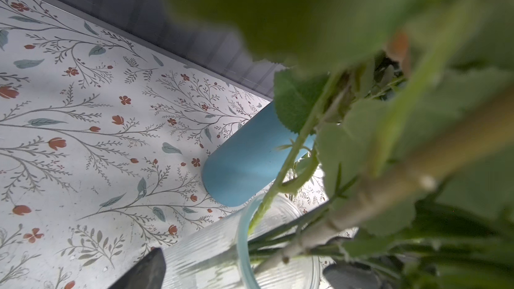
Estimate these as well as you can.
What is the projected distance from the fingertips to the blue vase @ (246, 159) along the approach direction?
The forward distance from the fingertips along the gripper's axis to the blue vase @ (246, 159) is 18.4 cm.
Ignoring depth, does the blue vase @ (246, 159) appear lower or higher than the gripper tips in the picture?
In the picture, the blue vase @ (246, 159) appears higher than the gripper tips.
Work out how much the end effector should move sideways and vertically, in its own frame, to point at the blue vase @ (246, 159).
The alignment correction needed for the blue vase @ (246, 159) in the end effector's frame is 2.6 cm to the left and 6.4 cm down.
